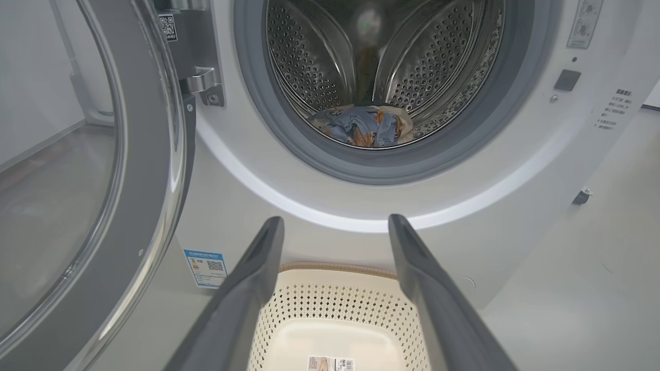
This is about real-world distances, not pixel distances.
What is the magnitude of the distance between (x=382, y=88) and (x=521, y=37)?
1.153 feet

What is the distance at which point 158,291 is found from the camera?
0.518 metres

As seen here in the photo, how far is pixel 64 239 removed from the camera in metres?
0.158

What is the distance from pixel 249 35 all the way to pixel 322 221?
246 millimetres

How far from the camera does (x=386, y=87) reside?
0.574m

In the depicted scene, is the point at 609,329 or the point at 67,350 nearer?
the point at 67,350

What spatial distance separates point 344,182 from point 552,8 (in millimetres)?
271

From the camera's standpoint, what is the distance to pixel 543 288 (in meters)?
0.591

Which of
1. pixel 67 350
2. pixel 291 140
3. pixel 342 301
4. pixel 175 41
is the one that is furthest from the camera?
pixel 342 301

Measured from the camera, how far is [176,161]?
6.06 inches

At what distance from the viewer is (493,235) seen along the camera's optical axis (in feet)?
1.244

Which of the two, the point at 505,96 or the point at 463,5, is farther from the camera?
the point at 463,5

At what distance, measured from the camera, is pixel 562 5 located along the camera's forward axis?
216 mm

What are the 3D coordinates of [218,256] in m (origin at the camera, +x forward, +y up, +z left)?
(0.437, -0.118, 0.182)

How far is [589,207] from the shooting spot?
2.789 feet

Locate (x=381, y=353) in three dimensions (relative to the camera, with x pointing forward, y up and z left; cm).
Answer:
(45.5, -28.6, -8.8)

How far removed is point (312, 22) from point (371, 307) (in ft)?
1.819

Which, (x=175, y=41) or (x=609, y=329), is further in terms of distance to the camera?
(x=609, y=329)

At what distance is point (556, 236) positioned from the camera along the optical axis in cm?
72.5

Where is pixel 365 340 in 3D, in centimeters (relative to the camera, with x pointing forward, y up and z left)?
(47.0, -27.1, -6.3)

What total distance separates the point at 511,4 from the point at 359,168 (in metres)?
0.226

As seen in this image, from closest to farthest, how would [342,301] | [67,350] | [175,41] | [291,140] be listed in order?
[67,350] → [175,41] → [291,140] → [342,301]

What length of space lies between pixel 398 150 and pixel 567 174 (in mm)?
204
